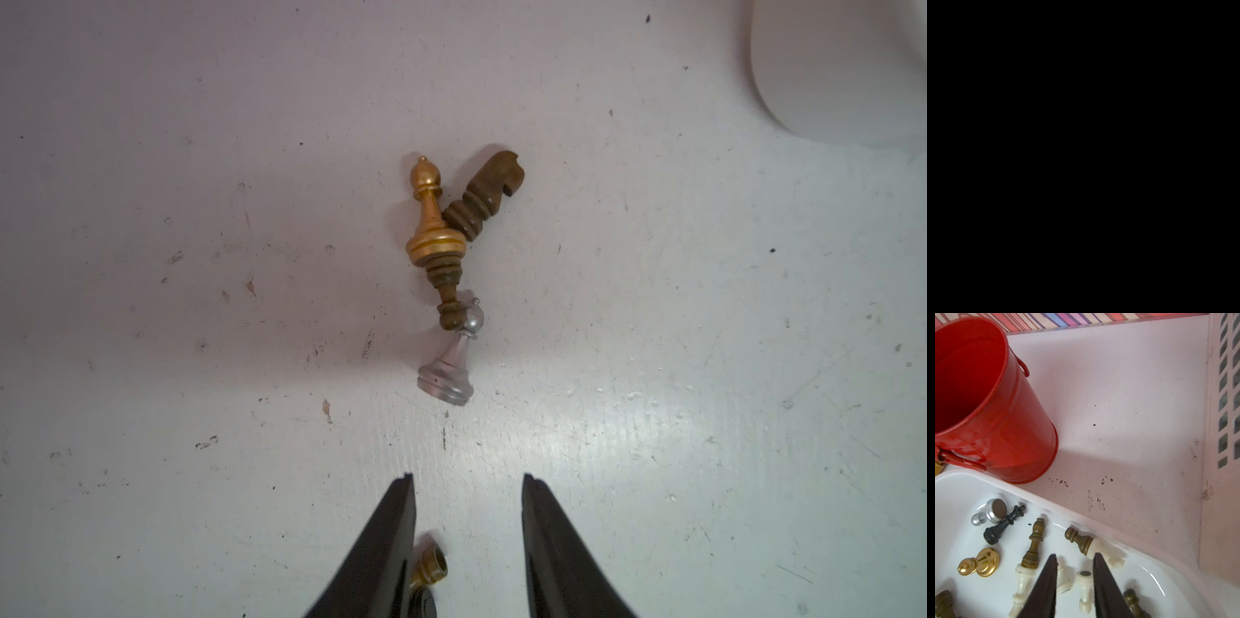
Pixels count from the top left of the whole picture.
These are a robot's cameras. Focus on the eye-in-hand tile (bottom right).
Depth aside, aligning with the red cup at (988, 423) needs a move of 6.1 cm left and 5.9 cm up.
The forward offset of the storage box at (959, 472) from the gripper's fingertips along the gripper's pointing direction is 7.2 cm.
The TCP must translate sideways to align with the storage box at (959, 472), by 10.7 cm left.
